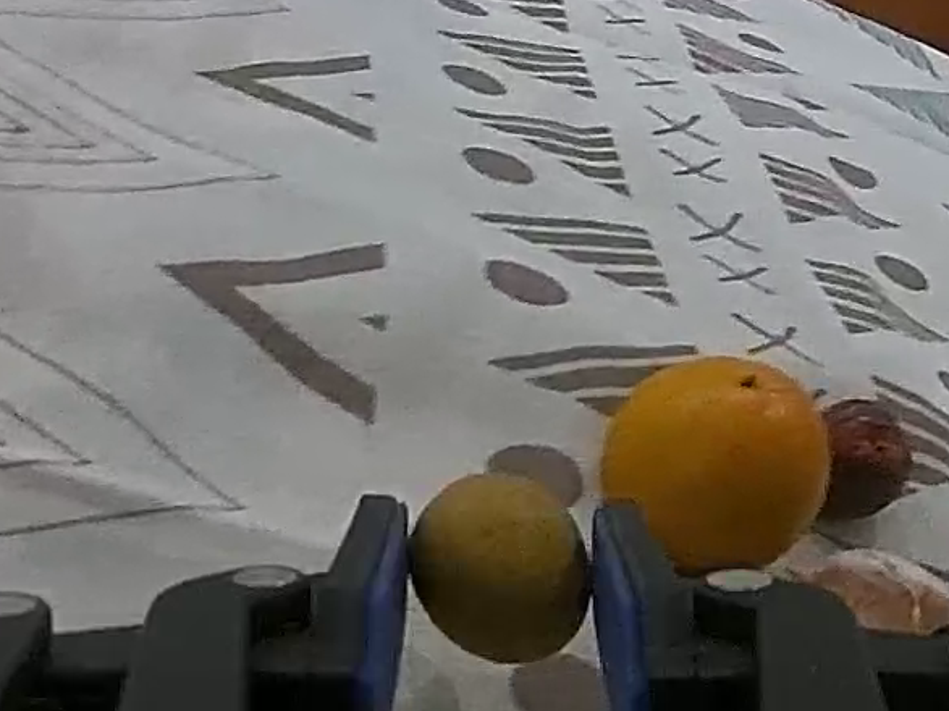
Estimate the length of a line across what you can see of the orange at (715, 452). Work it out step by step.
Physical span ≈ 4.1 cm
Opposite edges: (643, 381), (800, 537)
Apparent span = √((800 - 643)² + (537 - 381)²) = 221 px
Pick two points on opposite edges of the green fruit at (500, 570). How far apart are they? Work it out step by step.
Physical span ≈ 2.3 cm
Opposite edges: (500, 474), (500, 661)
Apparent span = 661 - 474 = 187 px
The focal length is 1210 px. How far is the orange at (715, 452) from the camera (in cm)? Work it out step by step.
Depth = focal length × physical span / apparent span = 1210 × 4.1 / 221 = 22.4 cm
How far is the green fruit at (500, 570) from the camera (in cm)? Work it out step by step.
Depth = focal length × physical span / apparent span = 1210 × 2.3 / 187 = 14.9 cm
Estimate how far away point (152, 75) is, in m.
0.274
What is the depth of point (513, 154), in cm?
30.2
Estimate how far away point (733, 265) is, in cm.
30.1
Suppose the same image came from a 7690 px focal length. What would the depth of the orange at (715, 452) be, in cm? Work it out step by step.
Depth = focal length × physical span / apparent span = 7690 × 4.1 / 221 = 142.7 cm
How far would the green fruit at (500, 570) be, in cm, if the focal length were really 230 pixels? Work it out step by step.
Depth = focal length × physical span / apparent span = 230 × 2.3 / 187 = 2.8 cm
